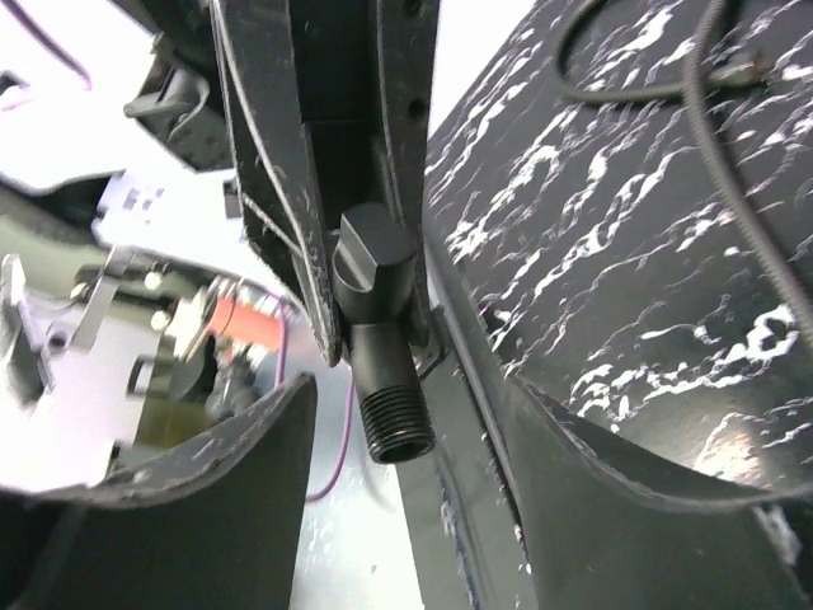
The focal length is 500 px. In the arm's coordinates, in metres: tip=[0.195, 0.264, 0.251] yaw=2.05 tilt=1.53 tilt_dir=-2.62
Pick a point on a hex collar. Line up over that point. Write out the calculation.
Hex collar: at (367, 259)
Where the gripper would land: (405, 375)
Offset right in the image ~ 0.014 m (measured parallel to the ground, though from here the point appears left of the landing spot)
Offset up in the image ~ 0.021 m
Image right, in the arm's axes = (cos(yaw), sin(yaw)) = (cos(2.05), sin(2.05)) = (-0.461, 0.887)
Image up, in the arm's axes = (-sin(yaw), cos(yaw)) = (-0.887, -0.461)
Move = offset right * image right + offset up * image up = 0.014 * (-0.461, 0.887) + 0.021 * (-0.887, -0.461) = (-0.025, 0.003) m
New position = tip + move = (0.195, 0.264) + (-0.025, 0.003) = (0.170, 0.267) m
Length of the move = sqrt((-0.025)**2 + 0.003**2) = 0.025 m
Lined up to begin with (within 0.02 m)? 0.025 >= 0.02, so no
